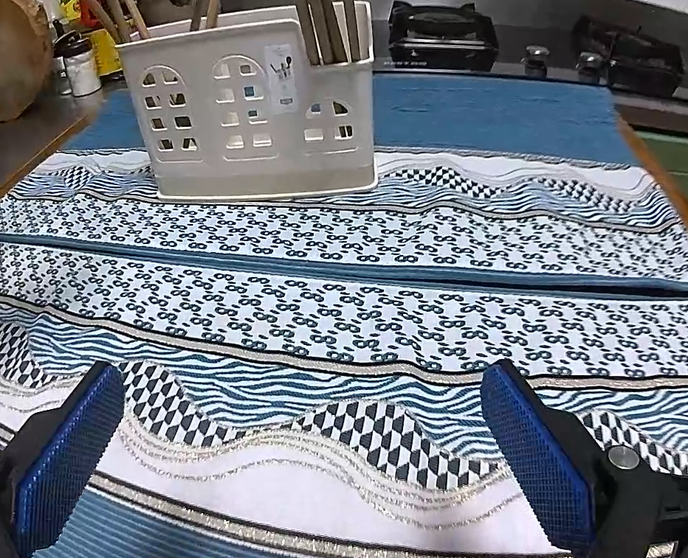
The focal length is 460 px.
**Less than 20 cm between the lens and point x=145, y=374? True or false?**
False

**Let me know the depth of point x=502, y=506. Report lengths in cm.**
18.1 cm

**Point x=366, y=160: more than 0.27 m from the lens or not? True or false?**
True

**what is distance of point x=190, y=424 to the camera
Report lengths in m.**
0.218 m

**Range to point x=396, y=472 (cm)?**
19.7 cm

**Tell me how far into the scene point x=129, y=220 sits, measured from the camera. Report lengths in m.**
0.350 m

